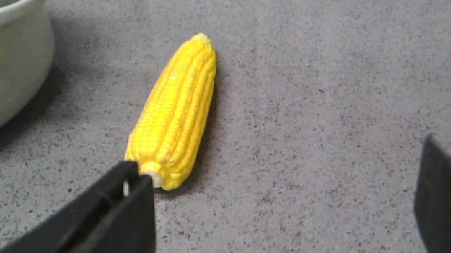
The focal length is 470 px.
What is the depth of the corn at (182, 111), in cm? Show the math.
Real size: about 4.7 cm
Endpoints: (147, 100), (205, 119)
Apparent size = sqrt((205 - 147)^2 + (119 - 100)^2) = 61 px
Distance from the camera = focal length * real size / apparent size = 470 * 4.7 / 61 = 36.2 cm
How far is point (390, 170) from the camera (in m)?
0.370
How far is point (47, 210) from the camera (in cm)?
33.6
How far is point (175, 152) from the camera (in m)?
0.328
